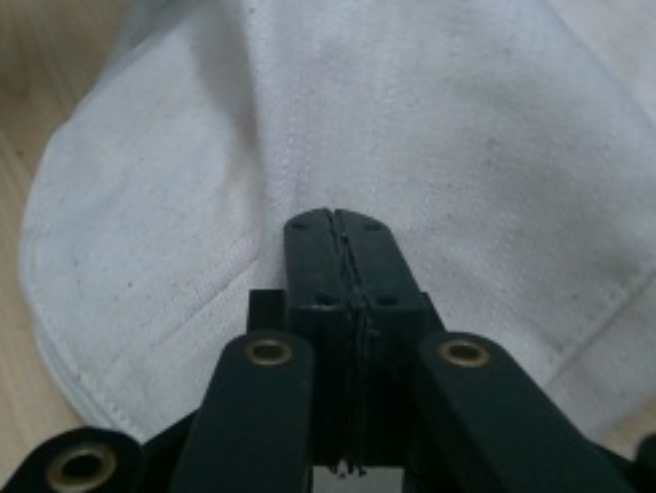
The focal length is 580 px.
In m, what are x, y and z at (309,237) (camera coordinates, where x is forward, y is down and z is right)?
(0.109, -0.002, -0.004)

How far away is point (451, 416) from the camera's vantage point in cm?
6.5

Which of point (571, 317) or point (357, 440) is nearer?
point (357, 440)

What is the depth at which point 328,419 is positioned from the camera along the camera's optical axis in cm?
8.3

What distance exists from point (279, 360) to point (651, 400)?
0.274 feet

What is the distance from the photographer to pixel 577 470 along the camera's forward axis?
5.6cm

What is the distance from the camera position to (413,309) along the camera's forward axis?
0.082m

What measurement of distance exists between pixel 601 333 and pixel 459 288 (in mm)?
30

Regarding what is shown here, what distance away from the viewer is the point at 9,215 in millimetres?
174

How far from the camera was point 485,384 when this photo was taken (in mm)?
69

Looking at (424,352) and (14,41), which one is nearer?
(424,352)

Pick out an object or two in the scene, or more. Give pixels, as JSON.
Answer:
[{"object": "cap", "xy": [523, 103]}]

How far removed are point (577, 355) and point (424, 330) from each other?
2.20 inches

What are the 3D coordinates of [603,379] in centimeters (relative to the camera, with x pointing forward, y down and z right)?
(12.1, 2.6, 5.4)

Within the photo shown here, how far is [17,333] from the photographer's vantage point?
15.3 centimetres

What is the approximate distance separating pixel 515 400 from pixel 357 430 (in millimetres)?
25

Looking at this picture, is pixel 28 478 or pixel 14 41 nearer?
pixel 28 478

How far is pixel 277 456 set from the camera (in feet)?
0.185
